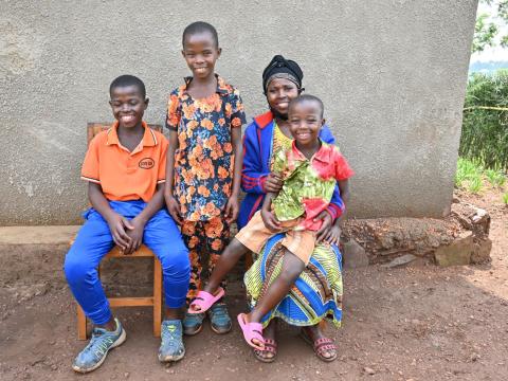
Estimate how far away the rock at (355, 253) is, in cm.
343.9
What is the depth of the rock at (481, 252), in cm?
365.8
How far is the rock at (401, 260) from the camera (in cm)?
351.2
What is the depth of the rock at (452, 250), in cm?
356.8
